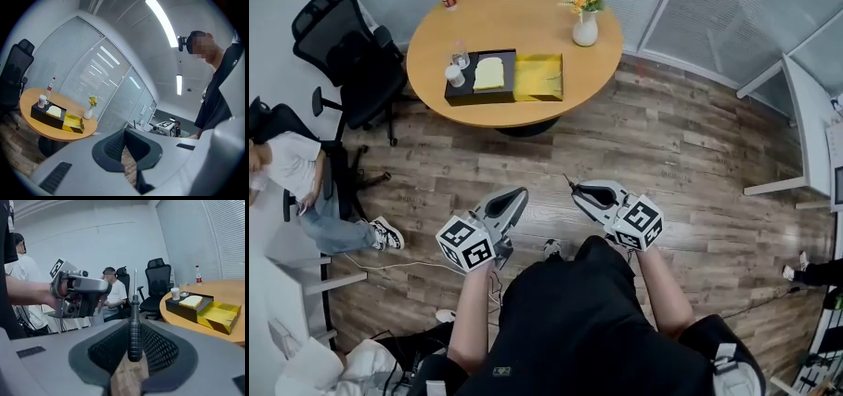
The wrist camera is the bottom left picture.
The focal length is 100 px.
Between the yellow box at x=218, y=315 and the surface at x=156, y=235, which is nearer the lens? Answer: the yellow box at x=218, y=315
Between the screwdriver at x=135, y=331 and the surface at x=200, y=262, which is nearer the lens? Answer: the screwdriver at x=135, y=331
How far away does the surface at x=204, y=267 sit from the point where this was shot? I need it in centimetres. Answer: 106.5 centimetres
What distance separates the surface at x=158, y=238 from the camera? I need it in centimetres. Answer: 178.7 centimetres
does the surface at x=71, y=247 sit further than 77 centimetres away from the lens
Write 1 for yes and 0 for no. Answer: 1
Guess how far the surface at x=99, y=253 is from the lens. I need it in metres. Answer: 1.820 metres
